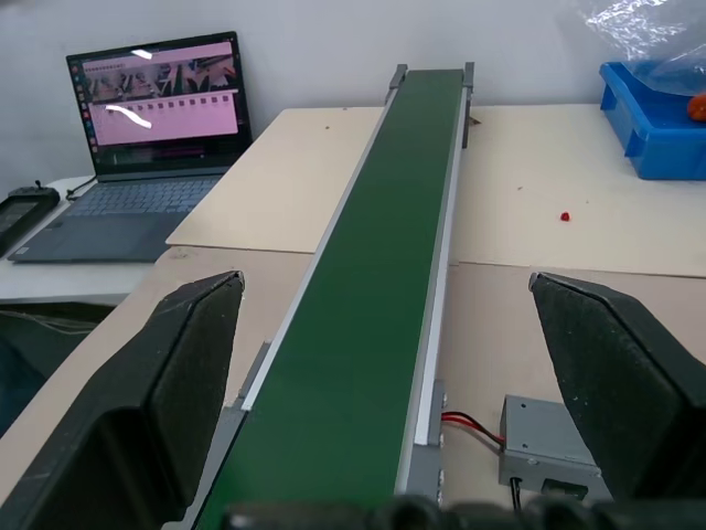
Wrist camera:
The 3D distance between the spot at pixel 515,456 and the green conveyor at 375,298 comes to 117 millimeters.
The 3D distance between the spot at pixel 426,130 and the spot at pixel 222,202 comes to 258 millimeters.
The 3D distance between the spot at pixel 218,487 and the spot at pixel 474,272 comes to 277 millimeters.
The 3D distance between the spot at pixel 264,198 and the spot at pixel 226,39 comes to 361 millimeters.
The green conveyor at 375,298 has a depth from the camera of 273 millimeters.
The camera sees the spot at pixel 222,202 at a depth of 534 millimeters.
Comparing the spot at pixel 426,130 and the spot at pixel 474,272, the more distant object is the spot at pixel 426,130.
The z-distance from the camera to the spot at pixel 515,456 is 227 millimeters.
